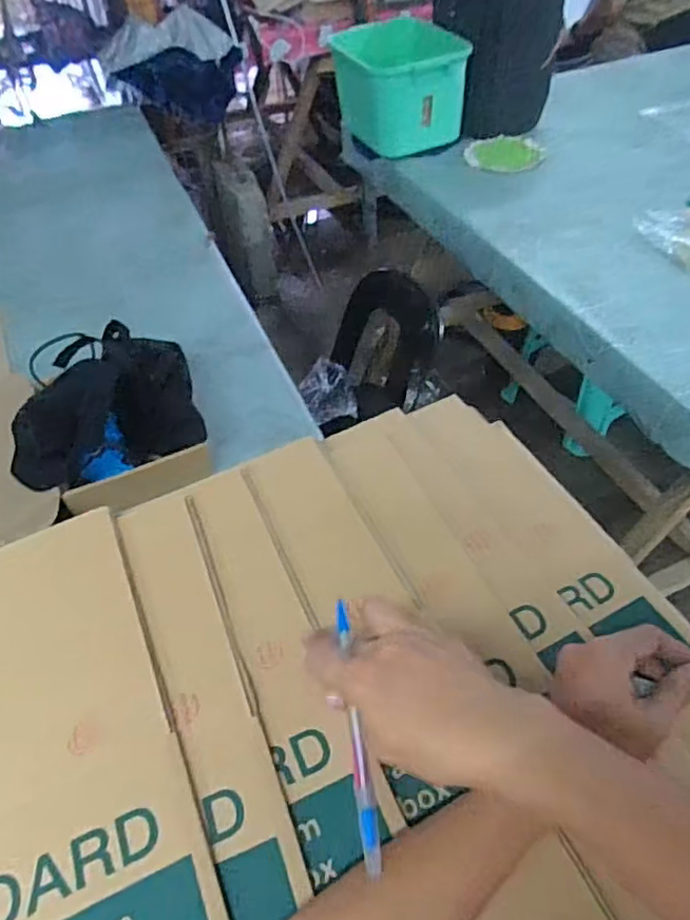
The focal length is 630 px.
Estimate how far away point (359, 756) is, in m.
0.366
